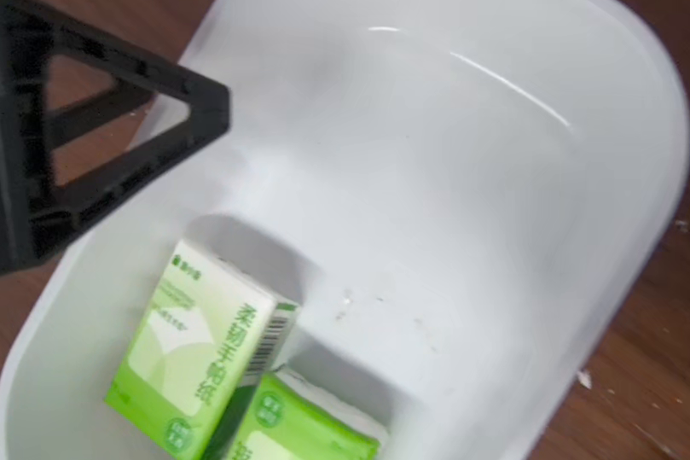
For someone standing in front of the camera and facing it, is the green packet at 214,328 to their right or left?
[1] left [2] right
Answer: [2]
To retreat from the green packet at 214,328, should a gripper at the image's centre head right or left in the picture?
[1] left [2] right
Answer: [2]
